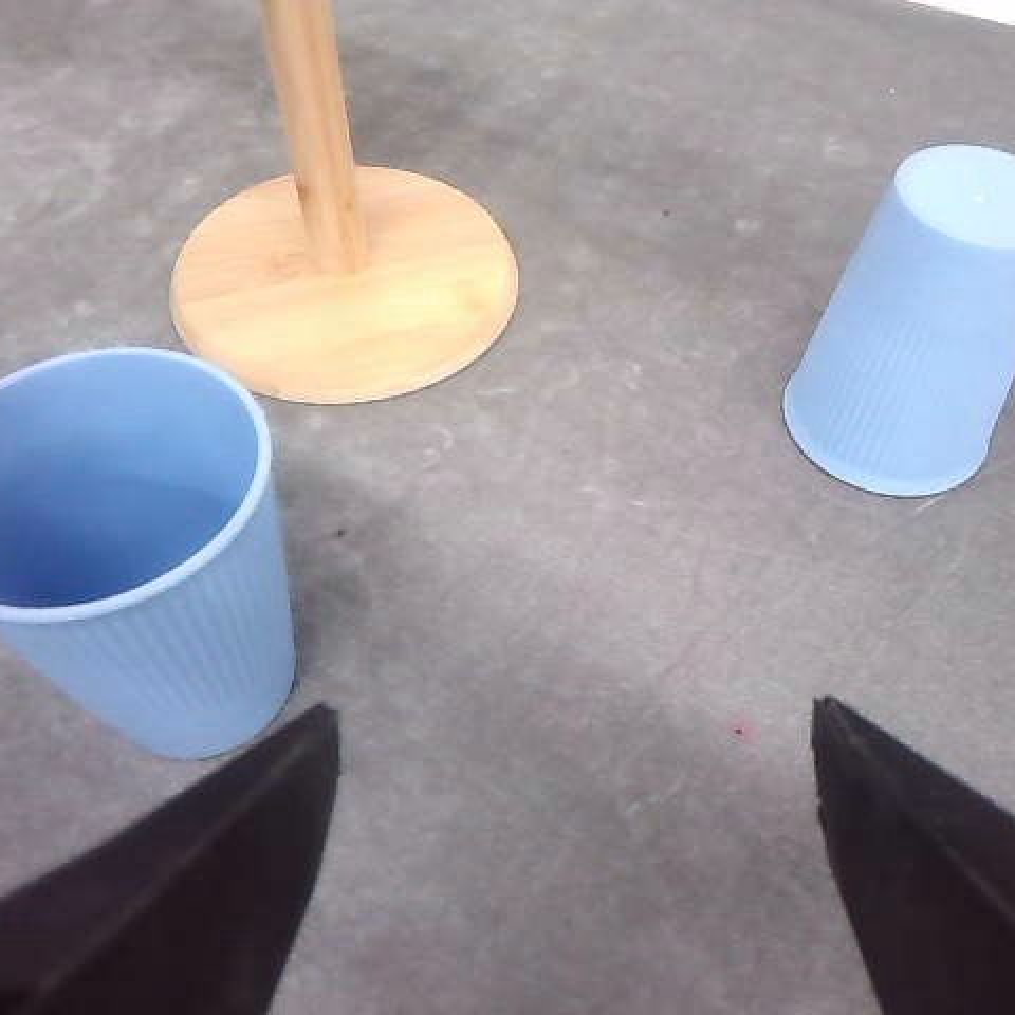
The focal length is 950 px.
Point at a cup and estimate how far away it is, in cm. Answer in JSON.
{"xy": [89, 506], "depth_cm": 27.7}
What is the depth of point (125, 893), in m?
0.079
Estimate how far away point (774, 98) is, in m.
0.548
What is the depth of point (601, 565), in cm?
34.8
